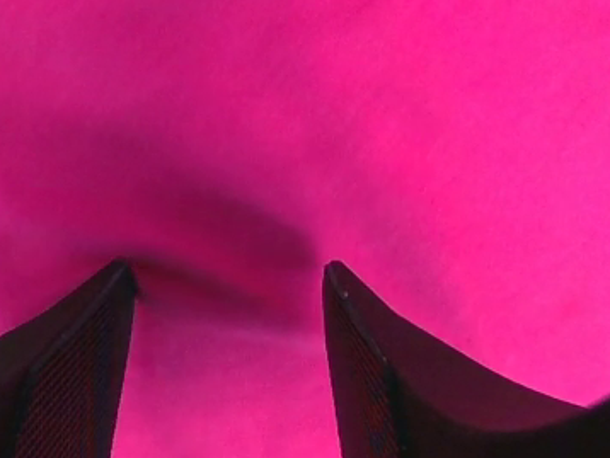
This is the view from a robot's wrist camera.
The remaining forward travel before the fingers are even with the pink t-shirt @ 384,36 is 1.1 in.
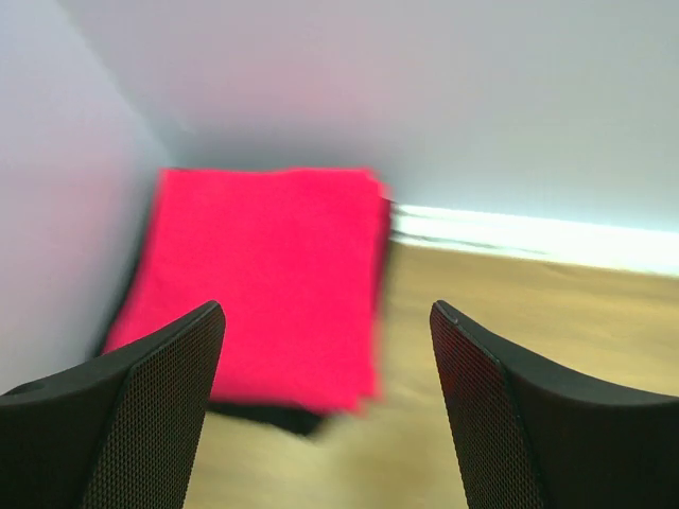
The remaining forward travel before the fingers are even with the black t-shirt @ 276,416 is 1.7 in.
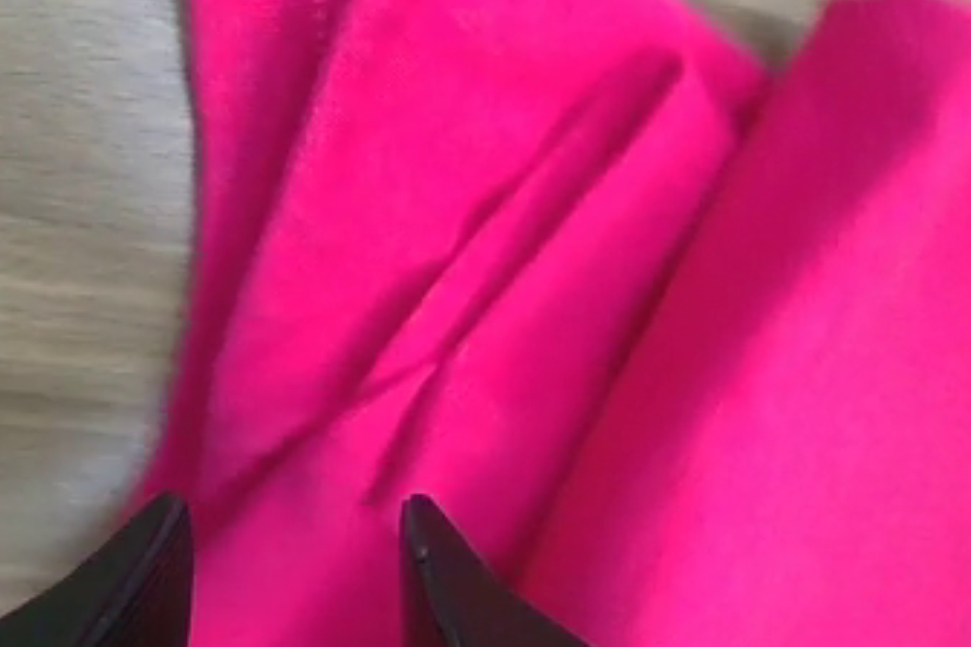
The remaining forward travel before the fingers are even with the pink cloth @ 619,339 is 2.1 in.
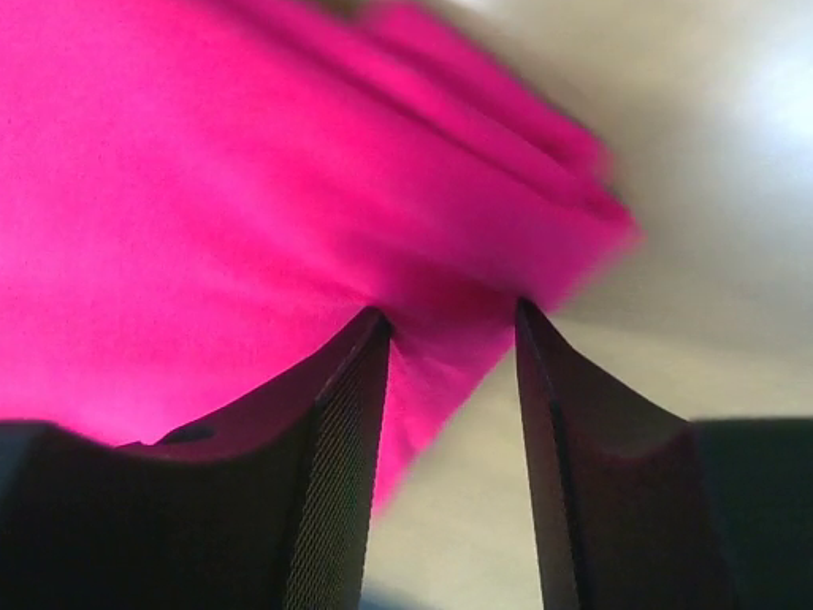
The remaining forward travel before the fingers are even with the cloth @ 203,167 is 0.7 in.
